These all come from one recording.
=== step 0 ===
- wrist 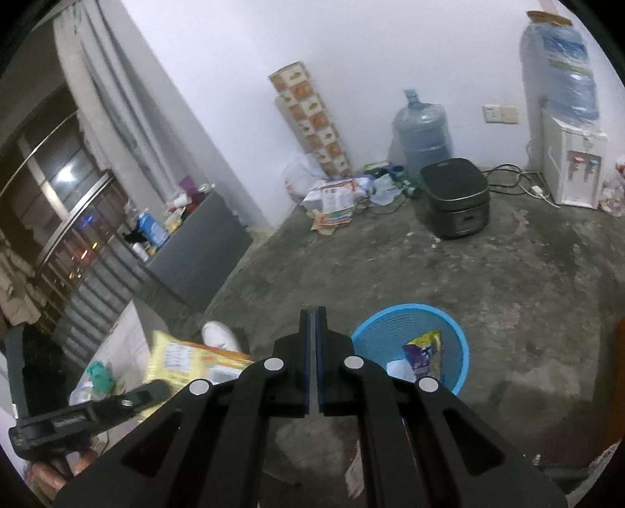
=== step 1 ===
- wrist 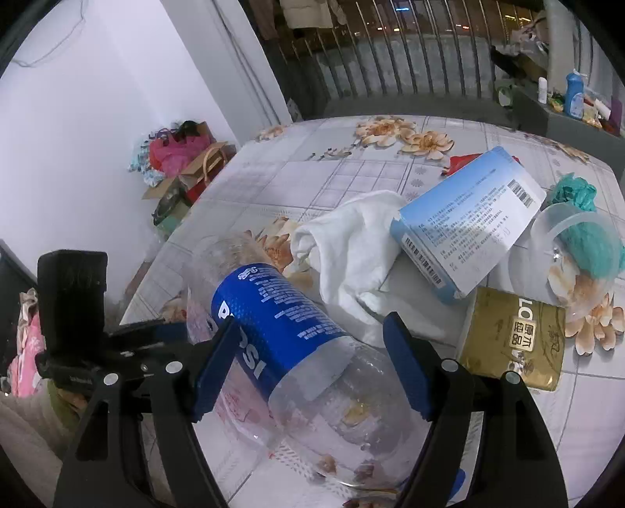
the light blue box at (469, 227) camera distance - 0.14 metres
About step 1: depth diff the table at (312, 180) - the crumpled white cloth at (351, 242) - 0.14 metres
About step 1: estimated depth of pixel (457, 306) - 0.15 metres
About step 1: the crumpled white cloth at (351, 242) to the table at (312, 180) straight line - 0.17 metres
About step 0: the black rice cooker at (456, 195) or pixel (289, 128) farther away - Pixel (289, 128)
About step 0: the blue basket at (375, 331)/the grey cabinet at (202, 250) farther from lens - The grey cabinet
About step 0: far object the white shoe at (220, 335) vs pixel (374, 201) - Pixel (374, 201)
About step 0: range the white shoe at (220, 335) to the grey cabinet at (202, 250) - 0.63 metres
